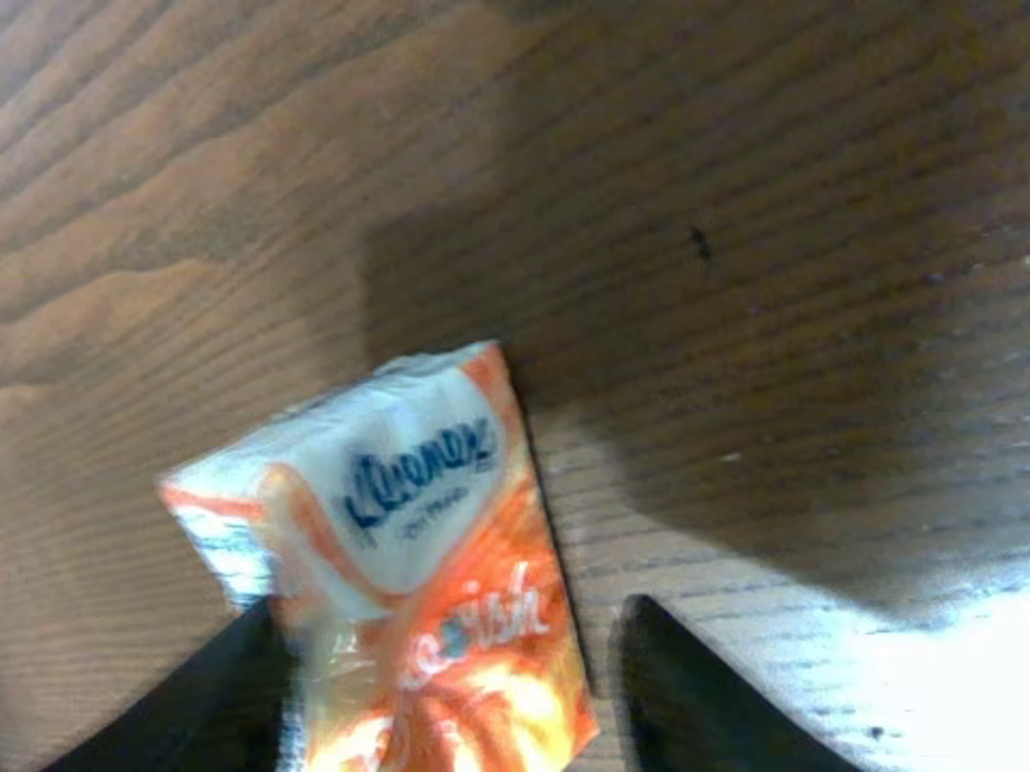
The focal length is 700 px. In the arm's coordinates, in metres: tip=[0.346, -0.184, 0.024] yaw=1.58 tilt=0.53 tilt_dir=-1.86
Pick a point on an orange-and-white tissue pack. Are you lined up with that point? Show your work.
Orange-and-white tissue pack: pixel (363, 515)
Where the gripper would land: (440, 634)
Error right in the picture ≈ -0.008 m
Error up in the picture ≈ 0.019 m
Picture right, in the arm's axes = (cos(yaw), sin(yaw)) = (cos(1.58), sin(1.58)) = (-0.009, 1.000)
Picture up, in the arm's axes = (-sin(yaw), cos(yaw)) = (-1.000, -0.009)
Move = error right × picture right + error up × picture up = -0.008 × (-0.009, 1.000) + 0.019 × (-1.000, -0.009) = (-0.019, -0.008) m
Goal = tip + move = (0.346, -0.184) + (-0.019, -0.008) = (0.327, -0.192) m
Distance to move = √((-0.019)² + (-0.008)²) = 0.021 m
Lined up (within 0.02 m)? 0.021 ≥ 0.02, so no
